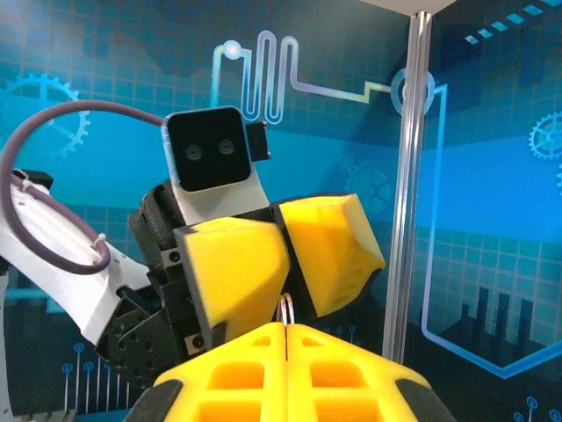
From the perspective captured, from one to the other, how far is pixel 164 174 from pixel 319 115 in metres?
0.378

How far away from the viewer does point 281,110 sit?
0.780m

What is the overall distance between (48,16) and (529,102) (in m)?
0.897

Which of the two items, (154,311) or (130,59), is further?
(130,59)

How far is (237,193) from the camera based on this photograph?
19.5 centimetres

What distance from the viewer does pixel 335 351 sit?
7.5 centimetres

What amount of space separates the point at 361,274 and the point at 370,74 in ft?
2.724

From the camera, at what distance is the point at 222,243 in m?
0.113

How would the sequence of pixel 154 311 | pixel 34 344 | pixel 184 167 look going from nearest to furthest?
pixel 184 167
pixel 154 311
pixel 34 344

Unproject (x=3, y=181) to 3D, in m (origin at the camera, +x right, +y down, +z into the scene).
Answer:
(-0.227, -0.027, 0.277)

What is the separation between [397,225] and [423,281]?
15.4 centimetres

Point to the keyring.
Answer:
(287,308)

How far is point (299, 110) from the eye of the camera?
794 mm

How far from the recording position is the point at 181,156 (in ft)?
0.593

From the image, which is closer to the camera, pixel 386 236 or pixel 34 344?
pixel 34 344

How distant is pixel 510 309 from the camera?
636mm

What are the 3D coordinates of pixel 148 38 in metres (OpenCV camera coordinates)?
(-0.265, -0.350, 0.677)

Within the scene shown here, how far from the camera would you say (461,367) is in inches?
28.54
